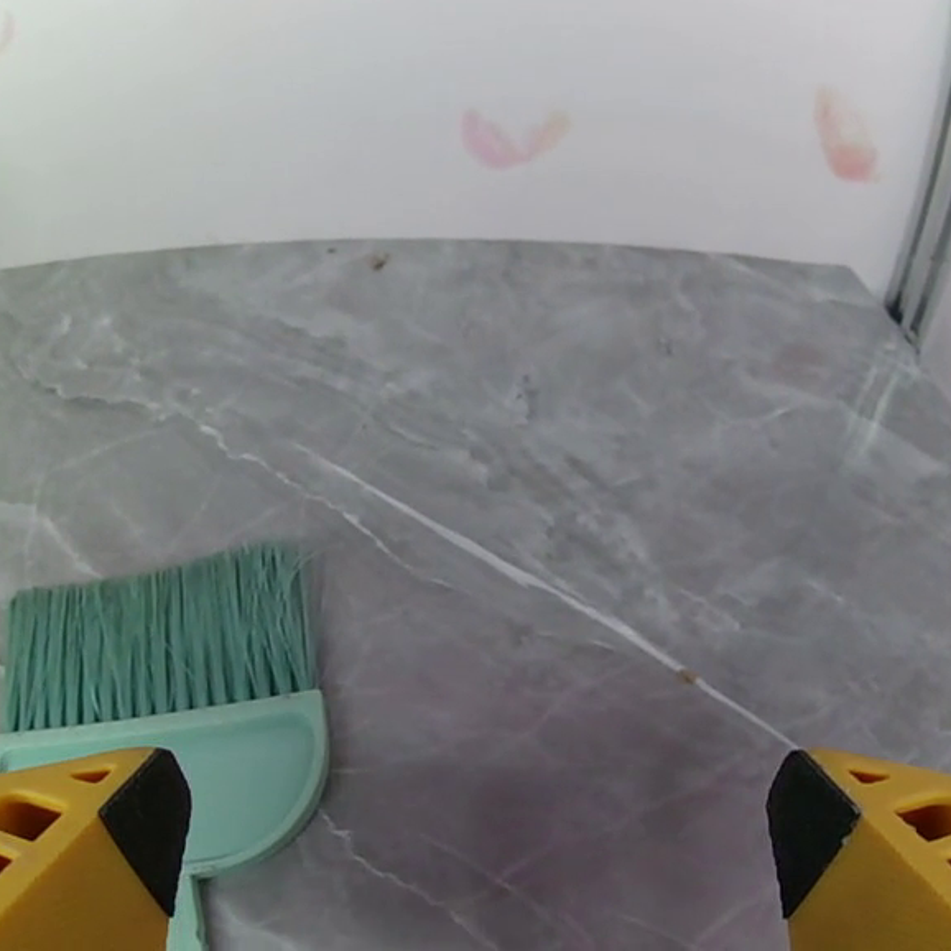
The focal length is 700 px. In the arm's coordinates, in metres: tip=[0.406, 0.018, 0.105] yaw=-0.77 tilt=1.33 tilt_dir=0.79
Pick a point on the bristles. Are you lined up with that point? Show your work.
Bristles: pixel (160, 639)
Going straight down, the gripper lands at: (475, 916)
Error right in the picture: about -0.109 m
Error up in the picture: about 0.087 m
Picture right, in the arm's axes = (cos(yaw), sin(yaw)) = (cos(-0.77), sin(-0.77)) = (0.718, -0.696)
Picture up, in the arm's axes = (-sin(yaw), cos(yaw)) = (0.696, 0.718)
Move = error right * picture right + error up * picture up = -0.109 * (0.718, -0.696) + 0.087 * (0.696, 0.718) = (-0.018, 0.138) m
Goal = tip + move = (0.406, 0.018) + (-0.018, 0.138) = (0.388, 0.156) m
Length of the move = sqrt((-0.018)^2 + 0.138^2) = 0.139 m
Lined up (within 0.02 m)? 0.139 >= 0.02, so no
